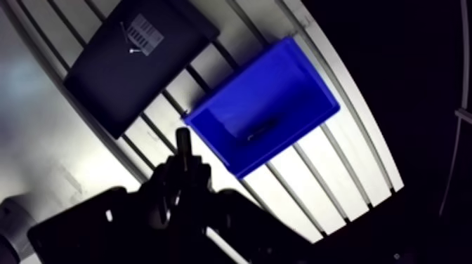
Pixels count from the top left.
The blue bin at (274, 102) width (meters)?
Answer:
0.104
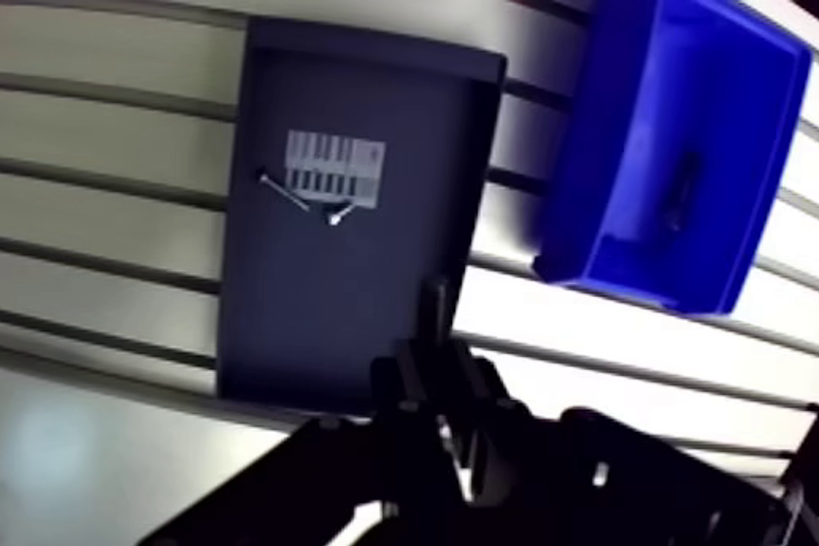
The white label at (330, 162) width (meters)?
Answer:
0.036
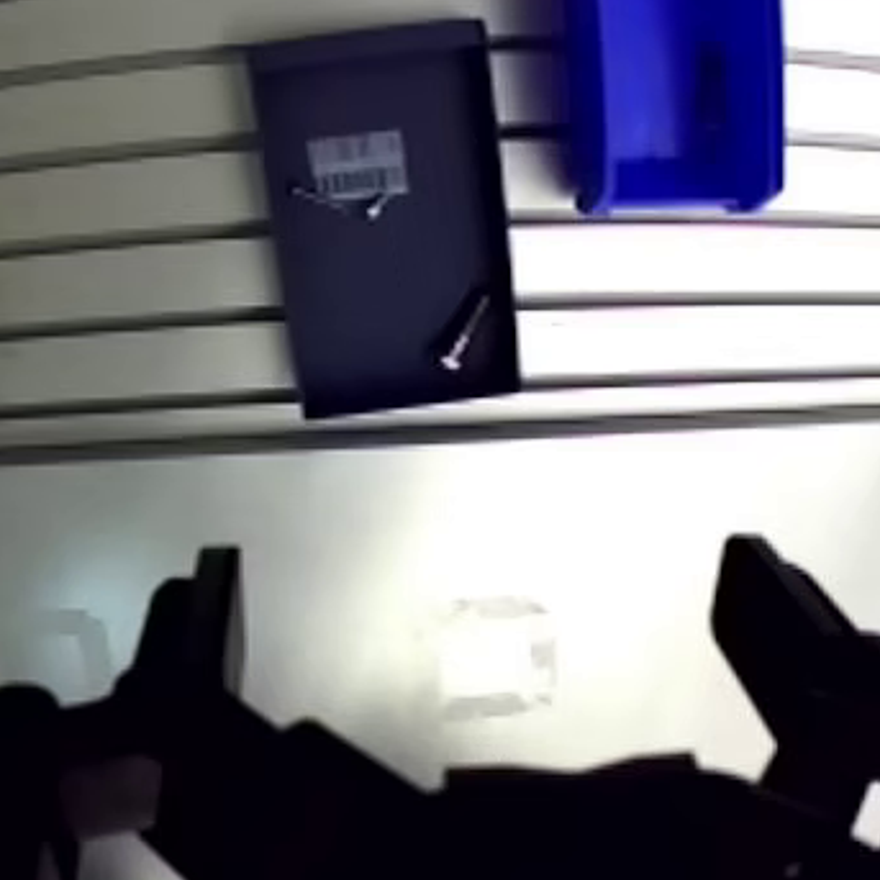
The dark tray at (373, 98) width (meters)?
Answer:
0.127
